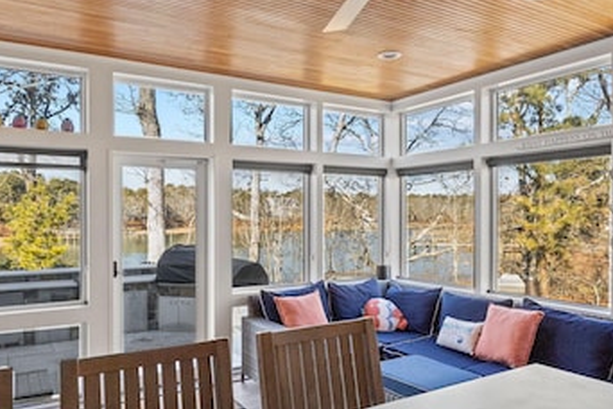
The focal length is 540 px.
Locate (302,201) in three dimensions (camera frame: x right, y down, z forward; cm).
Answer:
(-5, -2, 549)

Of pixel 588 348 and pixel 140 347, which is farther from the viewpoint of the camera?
pixel 140 347

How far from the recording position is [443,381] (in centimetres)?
350

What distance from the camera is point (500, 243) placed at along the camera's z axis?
191 inches

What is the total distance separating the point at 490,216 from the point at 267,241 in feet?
6.83

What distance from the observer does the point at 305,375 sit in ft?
5.89

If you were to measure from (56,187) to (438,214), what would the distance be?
3.52 meters

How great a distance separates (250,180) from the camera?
518 cm

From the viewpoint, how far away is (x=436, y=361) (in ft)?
13.0

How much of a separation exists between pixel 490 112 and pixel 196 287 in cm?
309

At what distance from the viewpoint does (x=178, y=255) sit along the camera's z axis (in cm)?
482

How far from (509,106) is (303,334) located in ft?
12.1

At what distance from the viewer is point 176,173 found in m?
4.82

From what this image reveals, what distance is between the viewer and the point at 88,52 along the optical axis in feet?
13.9

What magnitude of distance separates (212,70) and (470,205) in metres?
2.67

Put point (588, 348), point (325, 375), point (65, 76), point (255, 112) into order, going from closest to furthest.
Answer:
point (325, 375), point (588, 348), point (65, 76), point (255, 112)

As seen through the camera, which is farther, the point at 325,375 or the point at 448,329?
the point at 448,329

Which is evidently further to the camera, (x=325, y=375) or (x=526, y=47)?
(x=526, y=47)

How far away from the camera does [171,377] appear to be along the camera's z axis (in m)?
1.59

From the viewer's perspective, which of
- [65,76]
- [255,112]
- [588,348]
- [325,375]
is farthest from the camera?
[255,112]

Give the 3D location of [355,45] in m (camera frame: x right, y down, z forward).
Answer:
(0.36, -1.18, 4.09)

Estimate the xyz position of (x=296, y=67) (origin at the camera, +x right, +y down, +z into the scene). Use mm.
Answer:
(-87, -1162, 4648)

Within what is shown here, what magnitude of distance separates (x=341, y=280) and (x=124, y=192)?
7.73 ft
